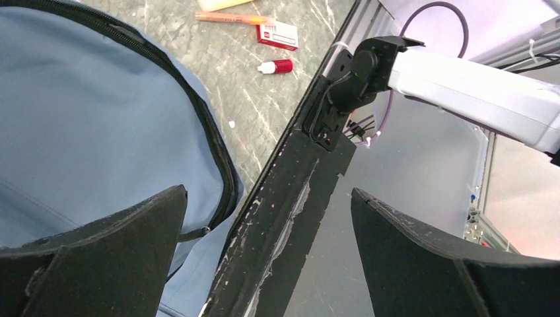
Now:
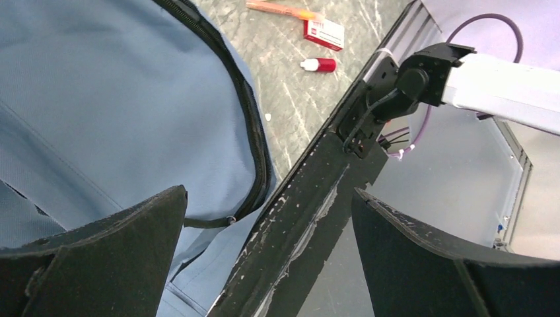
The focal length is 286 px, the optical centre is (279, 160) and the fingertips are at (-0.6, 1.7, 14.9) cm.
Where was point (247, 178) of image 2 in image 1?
[216, 188]
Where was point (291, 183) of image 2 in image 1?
[263, 185]
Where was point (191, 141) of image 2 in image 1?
[155, 160]
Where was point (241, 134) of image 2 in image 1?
[204, 146]
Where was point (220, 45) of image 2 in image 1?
[168, 63]
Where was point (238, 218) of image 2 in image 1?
[212, 227]
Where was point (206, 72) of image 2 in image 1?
[161, 90]
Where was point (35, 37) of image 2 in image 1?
out of view
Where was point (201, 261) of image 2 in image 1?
[181, 273]
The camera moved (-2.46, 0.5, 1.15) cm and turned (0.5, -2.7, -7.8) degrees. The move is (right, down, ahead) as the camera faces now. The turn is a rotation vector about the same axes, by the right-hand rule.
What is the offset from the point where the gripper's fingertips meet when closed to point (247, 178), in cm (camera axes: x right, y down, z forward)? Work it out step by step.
Same point in image 1: (216, 188)
Lens distortion: small
Corrected for the turn = (216, 188) rotated by (-0.5, 2.7, 7.8) degrees = (227, 182)
Parallax in x = 227 - 247 = -20 px
Pixels from centre = 227 - 279 = -52 px
Depth = (focal length * move right - pixels from centre * move ahead) / parallax = (286 * (-2.46) - (-52) * 1.15) / (-20) = (-703.56 - (-59.8)) / (-20) = -643.76 / (-20) = 32.2 cm
Right of the camera = (x - centre x) * depth / focal length = (247 - 279) * 32.2 / 286 = -3.6 cm
Down from the camera = (y - centre y) * depth / focal length = (178 - 160) * 32.2 / 286 = 2.0 cm
Offset = (right, down, depth) - fingertips = (-3.6, 2.0, 32.2) - (-0.6, 1.7, 14.9) = (-3.0, 0.3, 17.3) cm
Would closing now pinch that exact spot? no
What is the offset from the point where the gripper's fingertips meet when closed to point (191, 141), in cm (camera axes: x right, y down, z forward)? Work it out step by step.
Same point in image 1: (155, 160)
Lens distortion: small
Corrected for the turn = (155, 160) rotated by (-0.5, 2.7, 7.8) degrees = (172, 147)
Parallax in x = 172 - 191 = -19 px
Pixels from centre = 172 - 279 = -107 px
Depth = (focal length * move right - pixels from centre * move ahead) / parallax = (286 * (-2.46) - (-107) * 1.15) / (-19) = (-703.56 - (-123.05)) / (-19) = -580.51 / (-19) = 30.6 cm
Right of the camera = (x - centre x) * depth / focal length = (191 - 279) * 30.6 / 286 = -9.4 cm
Down from the camera = (y - centre y) * depth / focal length = (141 - 160) * 30.6 / 286 = -2.0 cm
Offset = (right, down, depth) - fingertips = (-9.4, -2.0, 30.6) - (-0.6, 1.7, 14.9) = (-8.8, -3.7, 15.7) cm
Would closing now pinch that exact spot? no
